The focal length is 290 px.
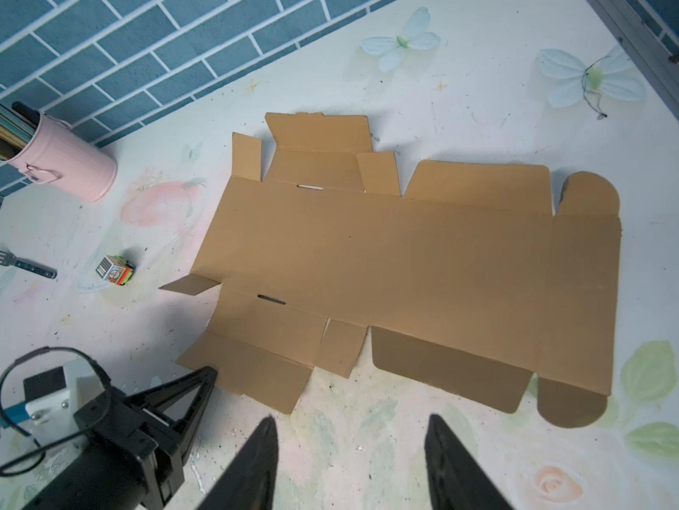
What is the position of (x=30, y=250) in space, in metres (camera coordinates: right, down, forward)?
(-0.596, -0.007, 0.571)

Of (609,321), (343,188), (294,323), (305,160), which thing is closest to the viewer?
(609,321)

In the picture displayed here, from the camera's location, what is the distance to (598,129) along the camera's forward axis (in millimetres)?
295

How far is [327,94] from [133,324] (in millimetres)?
426

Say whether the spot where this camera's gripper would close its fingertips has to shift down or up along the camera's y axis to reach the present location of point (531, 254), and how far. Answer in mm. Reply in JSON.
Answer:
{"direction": "up", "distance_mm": 54}

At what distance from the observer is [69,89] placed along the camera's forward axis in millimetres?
520

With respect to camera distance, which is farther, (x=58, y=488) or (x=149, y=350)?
(x=149, y=350)

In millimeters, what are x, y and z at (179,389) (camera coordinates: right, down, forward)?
(-155, 123, 279)

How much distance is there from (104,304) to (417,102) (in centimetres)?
53.9

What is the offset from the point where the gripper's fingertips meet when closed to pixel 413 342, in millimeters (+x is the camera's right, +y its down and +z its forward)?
(74, 28, 191)

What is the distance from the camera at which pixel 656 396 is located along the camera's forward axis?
0.21 meters

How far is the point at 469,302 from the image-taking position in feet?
0.92

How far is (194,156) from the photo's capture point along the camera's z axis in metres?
0.50

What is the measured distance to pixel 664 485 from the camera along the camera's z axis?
0.19 meters

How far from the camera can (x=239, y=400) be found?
32.4cm

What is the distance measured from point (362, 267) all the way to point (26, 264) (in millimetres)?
638

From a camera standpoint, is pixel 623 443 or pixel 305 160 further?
pixel 305 160

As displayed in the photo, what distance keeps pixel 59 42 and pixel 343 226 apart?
1.692 ft

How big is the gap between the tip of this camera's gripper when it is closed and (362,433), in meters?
0.21

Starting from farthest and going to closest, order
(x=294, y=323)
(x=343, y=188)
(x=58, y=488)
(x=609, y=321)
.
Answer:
(x=343, y=188)
(x=294, y=323)
(x=609, y=321)
(x=58, y=488)

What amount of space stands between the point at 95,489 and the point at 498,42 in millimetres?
575

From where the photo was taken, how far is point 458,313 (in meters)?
0.28

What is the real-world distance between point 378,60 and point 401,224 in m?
0.25

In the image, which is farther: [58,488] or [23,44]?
[23,44]

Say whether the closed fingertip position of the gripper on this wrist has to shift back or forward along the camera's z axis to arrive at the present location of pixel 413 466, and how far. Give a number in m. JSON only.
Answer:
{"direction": "forward", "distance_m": 0.156}

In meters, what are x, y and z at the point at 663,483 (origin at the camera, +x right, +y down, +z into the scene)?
(0.236, 0.154, 0.195)

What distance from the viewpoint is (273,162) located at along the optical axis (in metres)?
0.43
